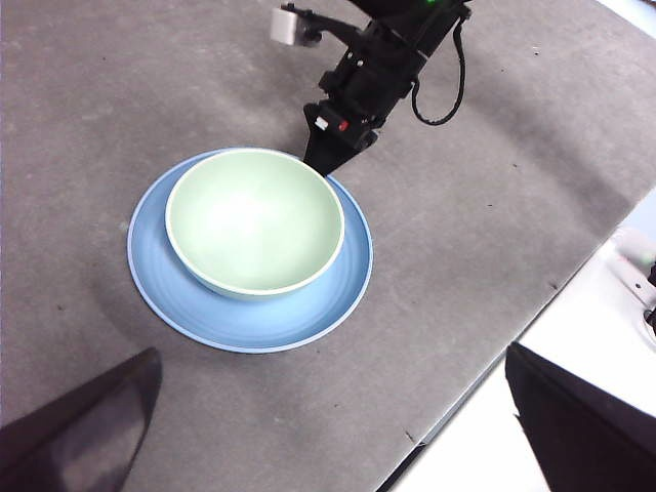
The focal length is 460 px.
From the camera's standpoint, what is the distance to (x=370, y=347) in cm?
38.5

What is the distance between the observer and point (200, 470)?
12.24 inches

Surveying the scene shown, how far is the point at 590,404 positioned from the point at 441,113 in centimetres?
53.0

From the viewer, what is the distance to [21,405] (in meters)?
0.310

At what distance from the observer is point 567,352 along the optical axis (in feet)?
1.379

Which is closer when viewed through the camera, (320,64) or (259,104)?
(259,104)

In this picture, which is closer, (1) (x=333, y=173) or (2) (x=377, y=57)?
(2) (x=377, y=57)

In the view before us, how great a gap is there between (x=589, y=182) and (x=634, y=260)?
0.360ft

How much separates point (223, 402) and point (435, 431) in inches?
6.35

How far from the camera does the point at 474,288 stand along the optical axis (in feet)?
1.436

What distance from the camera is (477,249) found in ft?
1.525

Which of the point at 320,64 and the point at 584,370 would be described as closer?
the point at 584,370

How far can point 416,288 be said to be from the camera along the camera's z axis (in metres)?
0.425

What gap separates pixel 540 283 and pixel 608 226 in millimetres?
137

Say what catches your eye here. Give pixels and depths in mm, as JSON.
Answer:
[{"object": "blue plate", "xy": [257, 323], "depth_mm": 371}, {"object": "green bowl", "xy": [254, 219], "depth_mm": 422}]

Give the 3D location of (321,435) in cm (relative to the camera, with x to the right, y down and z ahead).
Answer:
(-1.1, 13.7, 33.9)

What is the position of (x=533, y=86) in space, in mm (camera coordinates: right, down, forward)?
(274, -222, 648)

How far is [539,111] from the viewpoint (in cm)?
61.9
